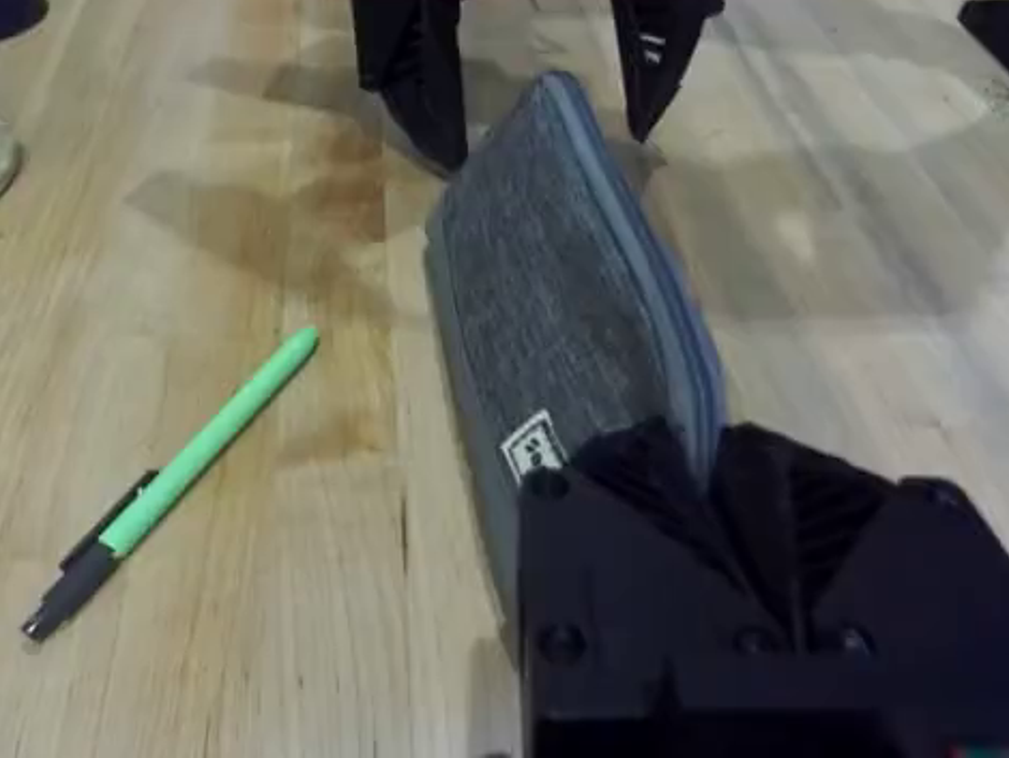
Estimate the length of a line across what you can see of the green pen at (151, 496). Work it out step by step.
True size ≈ 14.1 cm
Endpoints: (25, 634), (306, 328)
Apparent size = √((306 - 25)² + (634 - 328)²) = 415 px
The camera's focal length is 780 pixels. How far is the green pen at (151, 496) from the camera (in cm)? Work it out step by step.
Depth = focal length · true size / apparent size = 780 · 14.1 / 415 = 26.5 cm
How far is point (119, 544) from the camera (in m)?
0.26
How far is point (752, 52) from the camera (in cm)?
48.3
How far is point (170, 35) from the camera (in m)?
0.48
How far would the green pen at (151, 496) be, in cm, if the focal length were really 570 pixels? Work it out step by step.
Depth = focal length · true size / apparent size = 570 · 14.1 / 415 = 19.4 cm
